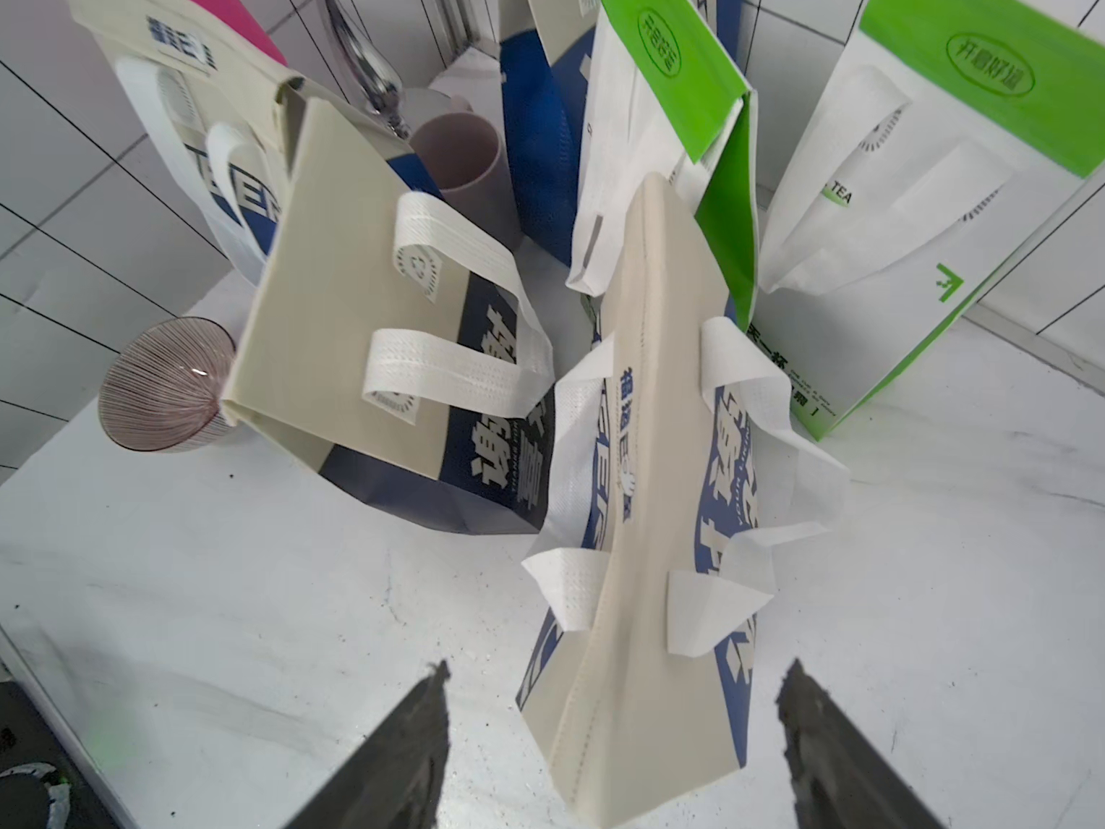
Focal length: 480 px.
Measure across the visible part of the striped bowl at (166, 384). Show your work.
Physical span ≈ 10.7 cm
Edges: (162, 451), (169, 319)
Span in pixels = √((169 - 162)² + (451 - 319)²) = 132 px
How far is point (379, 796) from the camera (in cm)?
6.6
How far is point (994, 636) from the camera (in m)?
0.361
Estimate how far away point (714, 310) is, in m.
0.205
